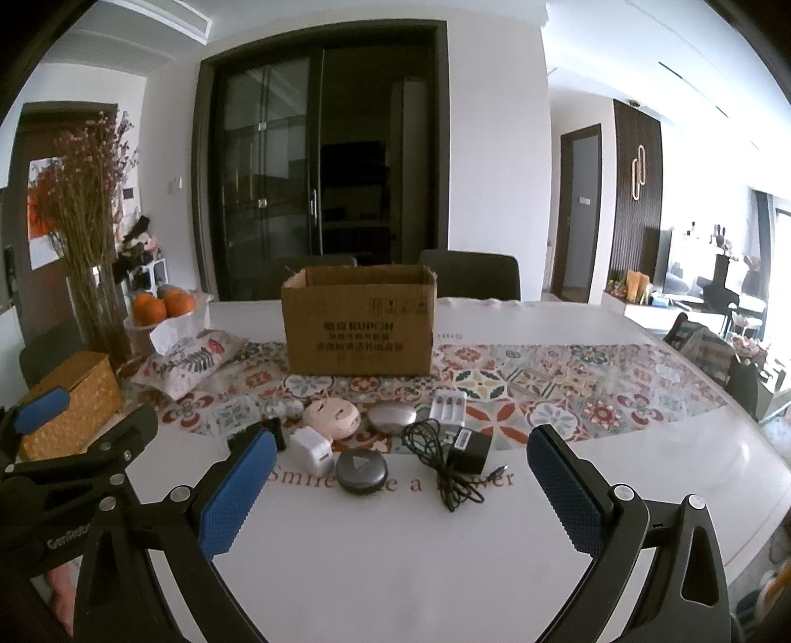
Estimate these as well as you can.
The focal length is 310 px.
### Which word should go in the gap of 'in real life, the round grey case at x=361, y=470 is ___ than the cardboard box at x=366, y=320', smaller or bigger?
smaller

### If the round grey case at x=361, y=470 were used as a stand-in for the size of the cardboard box at x=366, y=320, would that overestimate or underestimate the size of the cardboard box at x=366, y=320?
underestimate

